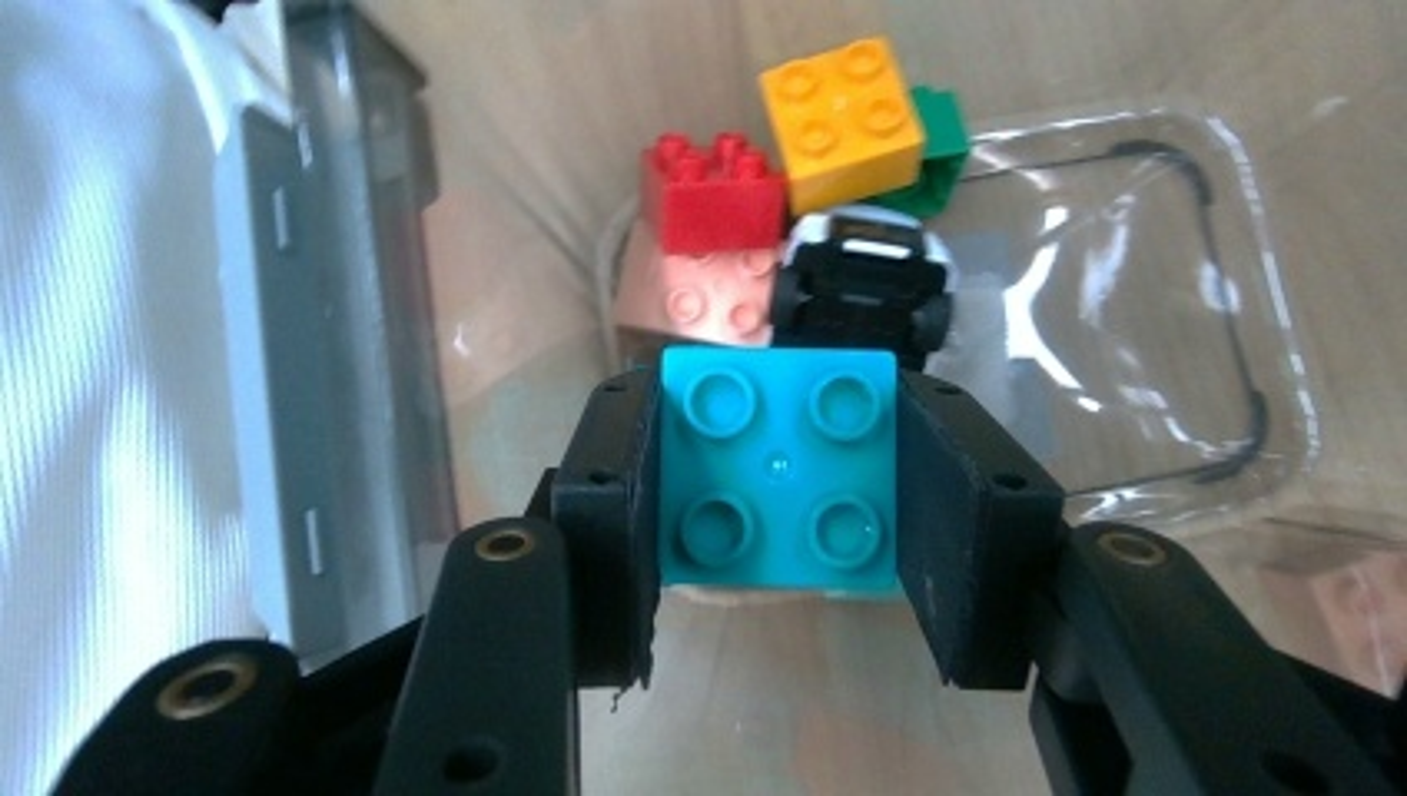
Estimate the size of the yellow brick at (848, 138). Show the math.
Actual size ≈ 3.5 cm
Edges: (828, 55), (863, 197)
Size in the image = √((863 - 828)² + (197 - 55)²) = 146 px
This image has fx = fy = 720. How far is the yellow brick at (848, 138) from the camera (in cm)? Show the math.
Depth = focal length × actual size / size in the image = 720 × 3.5 / 146 = 17.3 cm
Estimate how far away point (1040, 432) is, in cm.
21.1
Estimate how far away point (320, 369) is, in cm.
11.2
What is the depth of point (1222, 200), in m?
0.216
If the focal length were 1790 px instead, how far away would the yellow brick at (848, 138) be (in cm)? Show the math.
Depth = focal length × actual size / size in the image = 1790 × 3.5 / 146 = 42.9 cm
